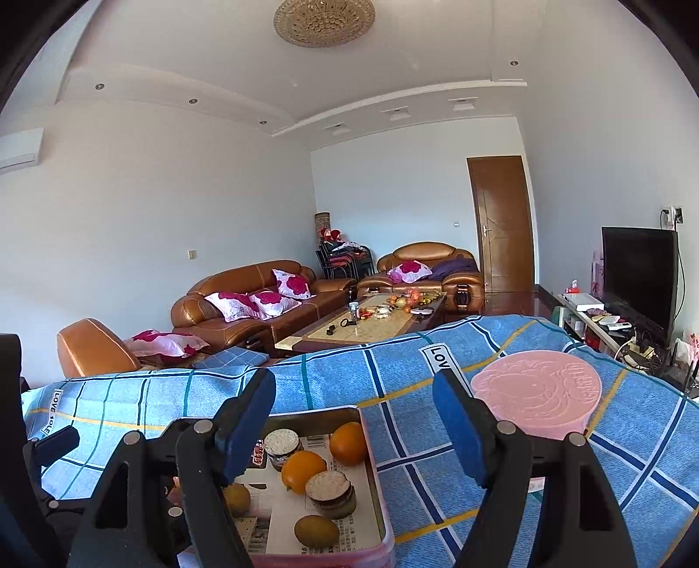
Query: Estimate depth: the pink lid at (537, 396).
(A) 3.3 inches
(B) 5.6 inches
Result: B
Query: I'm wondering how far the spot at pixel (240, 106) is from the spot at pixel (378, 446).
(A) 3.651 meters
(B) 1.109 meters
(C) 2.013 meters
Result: A
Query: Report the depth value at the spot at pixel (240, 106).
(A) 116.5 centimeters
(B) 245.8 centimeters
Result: B
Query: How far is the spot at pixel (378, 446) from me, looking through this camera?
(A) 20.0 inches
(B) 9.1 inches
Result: B
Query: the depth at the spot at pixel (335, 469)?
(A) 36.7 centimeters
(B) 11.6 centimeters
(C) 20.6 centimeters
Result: C
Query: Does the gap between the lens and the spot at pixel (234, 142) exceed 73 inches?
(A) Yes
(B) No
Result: A
